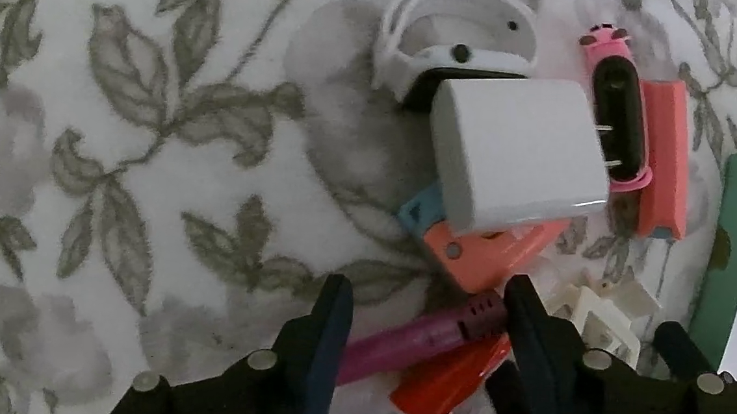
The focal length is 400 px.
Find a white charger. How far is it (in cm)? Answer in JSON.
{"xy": [518, 151], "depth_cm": 9.9}
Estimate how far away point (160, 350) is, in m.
0.105
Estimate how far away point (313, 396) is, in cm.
7.3
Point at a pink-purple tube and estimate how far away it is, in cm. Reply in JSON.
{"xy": [399, 348], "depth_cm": 10.8}
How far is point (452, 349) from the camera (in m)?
0.113
